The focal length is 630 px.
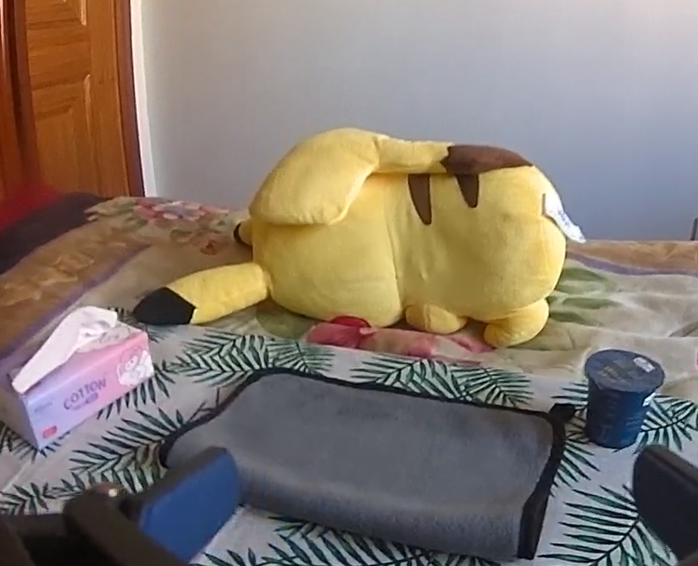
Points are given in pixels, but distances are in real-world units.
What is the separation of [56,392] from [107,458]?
7.4 cm

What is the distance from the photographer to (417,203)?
71.8 cm

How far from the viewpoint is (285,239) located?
731mm

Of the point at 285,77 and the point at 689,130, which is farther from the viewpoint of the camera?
the point at 285,77

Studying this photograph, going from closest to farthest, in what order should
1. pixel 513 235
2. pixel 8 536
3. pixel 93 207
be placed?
pixel 8 536 → pixel 513 235 → pixel 93 207

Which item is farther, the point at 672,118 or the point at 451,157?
the point at 672,118

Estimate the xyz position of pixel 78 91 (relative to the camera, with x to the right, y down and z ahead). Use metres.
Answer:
(-0.835, -0.576, 1.720)

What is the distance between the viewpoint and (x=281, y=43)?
1757 millimetres

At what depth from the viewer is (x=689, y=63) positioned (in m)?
1.356

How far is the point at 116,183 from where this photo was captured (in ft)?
6.416

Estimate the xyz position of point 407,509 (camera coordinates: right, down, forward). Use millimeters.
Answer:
(38, 155, 410)

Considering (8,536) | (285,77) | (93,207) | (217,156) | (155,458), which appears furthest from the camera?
(217,156)

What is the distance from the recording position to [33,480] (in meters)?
0.468

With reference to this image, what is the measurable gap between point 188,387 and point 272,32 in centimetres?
143.5

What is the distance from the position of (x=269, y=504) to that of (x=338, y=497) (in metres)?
0.052

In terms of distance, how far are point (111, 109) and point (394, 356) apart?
1610 millimetres

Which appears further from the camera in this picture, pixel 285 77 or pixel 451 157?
pixel 285 77

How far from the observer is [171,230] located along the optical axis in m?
1.030

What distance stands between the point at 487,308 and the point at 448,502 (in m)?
0.322

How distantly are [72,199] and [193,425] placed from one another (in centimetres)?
71.9

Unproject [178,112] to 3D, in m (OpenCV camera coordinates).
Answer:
(-0.577, -0.562, 1.984)

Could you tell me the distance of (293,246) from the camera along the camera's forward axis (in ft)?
2.386

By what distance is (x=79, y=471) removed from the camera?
480mm
